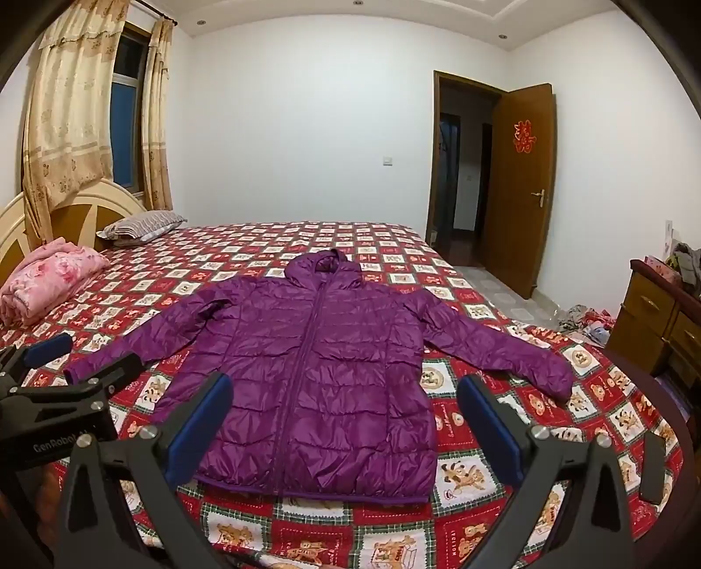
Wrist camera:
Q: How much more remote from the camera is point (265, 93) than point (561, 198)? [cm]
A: 32 cm
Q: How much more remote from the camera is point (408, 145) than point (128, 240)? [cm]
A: 96 cm
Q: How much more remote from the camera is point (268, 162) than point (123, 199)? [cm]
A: 84 cm
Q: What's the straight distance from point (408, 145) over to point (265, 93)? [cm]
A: 141 cm
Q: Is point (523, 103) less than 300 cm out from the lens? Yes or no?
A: yes
